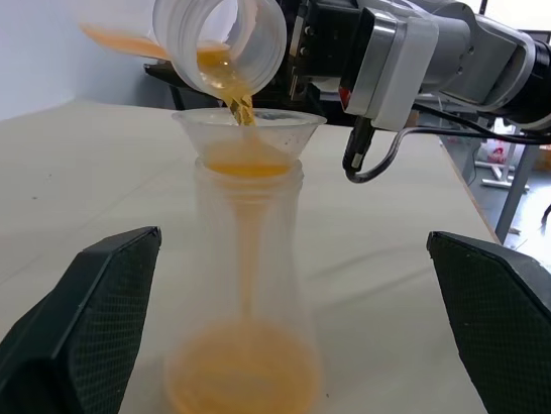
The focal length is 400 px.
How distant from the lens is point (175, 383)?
198 mm

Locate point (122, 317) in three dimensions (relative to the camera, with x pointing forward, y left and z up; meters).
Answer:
(0.072, 0.028, -0.021)

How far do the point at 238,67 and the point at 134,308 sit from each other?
0.408 ft

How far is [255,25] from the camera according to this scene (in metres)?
0.168

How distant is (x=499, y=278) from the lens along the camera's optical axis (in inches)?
2.89

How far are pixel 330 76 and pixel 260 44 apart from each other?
0.111ft

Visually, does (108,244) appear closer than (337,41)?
Yes

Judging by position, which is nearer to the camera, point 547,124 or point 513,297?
point 513,297

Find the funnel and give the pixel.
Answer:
(249, 136)

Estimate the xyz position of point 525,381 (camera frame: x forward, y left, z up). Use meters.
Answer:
(0.064, -0.041, -0.028)

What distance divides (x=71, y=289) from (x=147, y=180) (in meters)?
0.414

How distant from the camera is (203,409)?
0.613 ft

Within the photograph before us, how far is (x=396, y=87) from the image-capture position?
164 mm

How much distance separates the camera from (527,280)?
0.069 metres

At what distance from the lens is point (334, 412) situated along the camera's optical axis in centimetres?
19.9

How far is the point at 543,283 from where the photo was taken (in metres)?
0.068

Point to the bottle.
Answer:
(245, 308)

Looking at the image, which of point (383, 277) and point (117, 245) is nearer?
point (117, 245)

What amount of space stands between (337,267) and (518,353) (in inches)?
9.60
